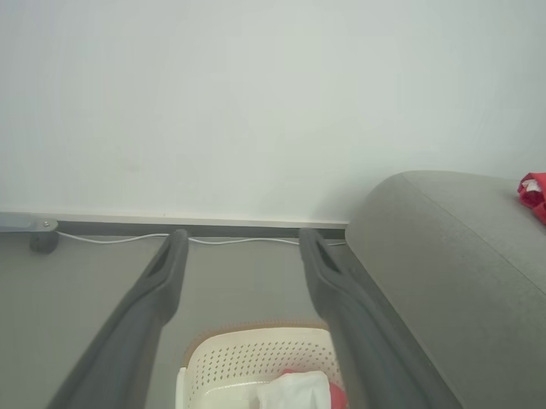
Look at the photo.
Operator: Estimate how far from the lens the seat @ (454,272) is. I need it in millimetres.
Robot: 500
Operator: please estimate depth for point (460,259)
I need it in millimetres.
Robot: 496
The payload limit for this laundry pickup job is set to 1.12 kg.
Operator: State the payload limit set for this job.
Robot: The payload limit is 1.12 kg.
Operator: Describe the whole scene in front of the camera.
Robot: A pale wall rises behind a grey floor, with a thin white cable running along the base of the wall. A grey upholstered piece of furniture stands on the right with something red on it. Between two dark gripper fingers, a light-coloured perforated basket holds white and red fabric.
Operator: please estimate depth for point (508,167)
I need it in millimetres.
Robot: 985
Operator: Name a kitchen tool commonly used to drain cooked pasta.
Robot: A colander is commonly used to drain cooked pasta.
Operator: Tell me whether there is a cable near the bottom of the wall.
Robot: Yes, a thin white cable runs along the bottom of the wall.
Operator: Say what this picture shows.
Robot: It shows a gripper's view of a perforated basket with white and red cloth in it, on a grey floor beside grey upholstered furniture.
